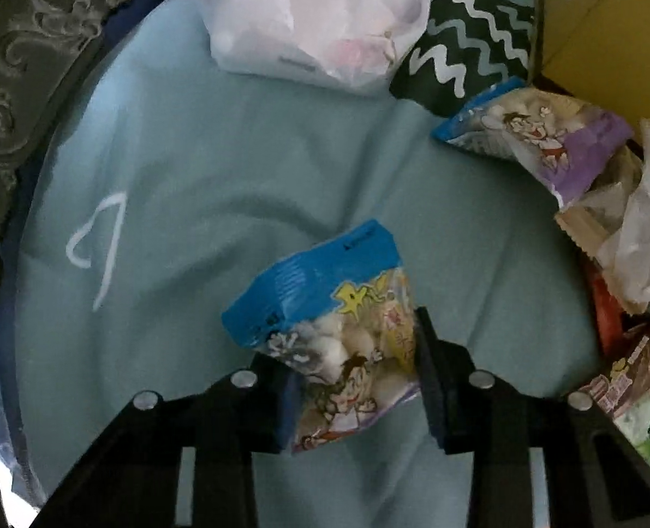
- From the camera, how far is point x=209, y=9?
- Its depth is about 3.9 inches.
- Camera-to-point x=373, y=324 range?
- About 3.6 inches.
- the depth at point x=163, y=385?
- I'd say 4.8 inches.
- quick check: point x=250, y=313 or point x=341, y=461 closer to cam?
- Point x=250, y=313, it seems.
